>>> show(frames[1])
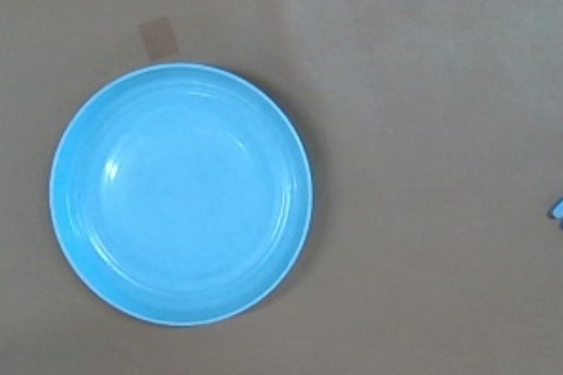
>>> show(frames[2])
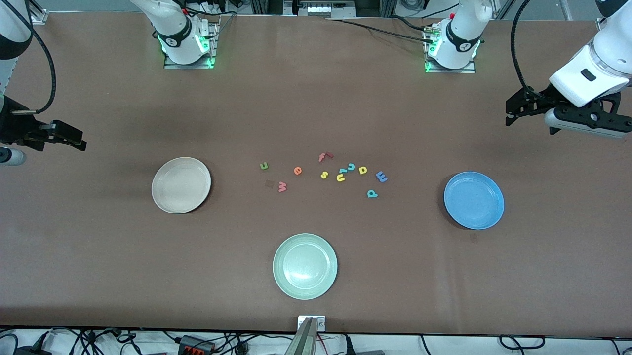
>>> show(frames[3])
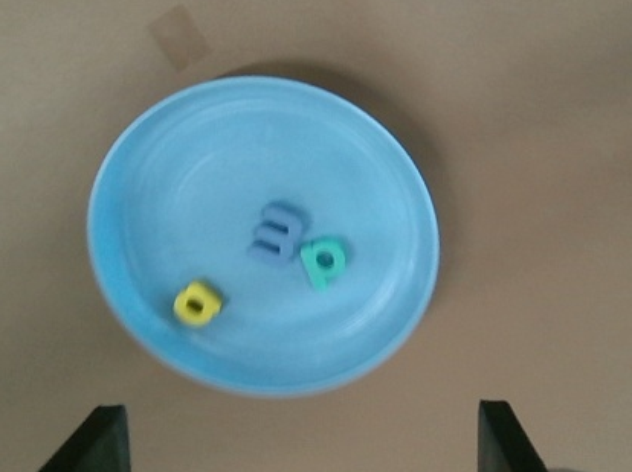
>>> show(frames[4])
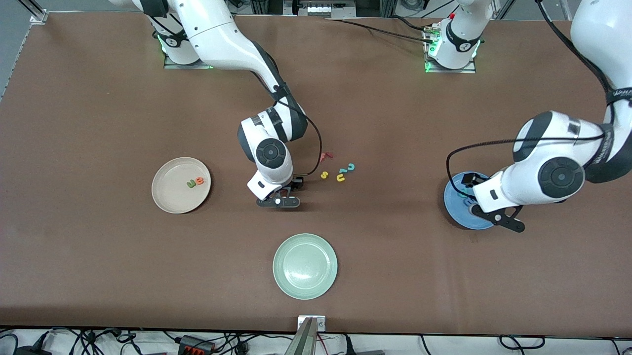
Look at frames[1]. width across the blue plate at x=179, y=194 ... 0.20 m.
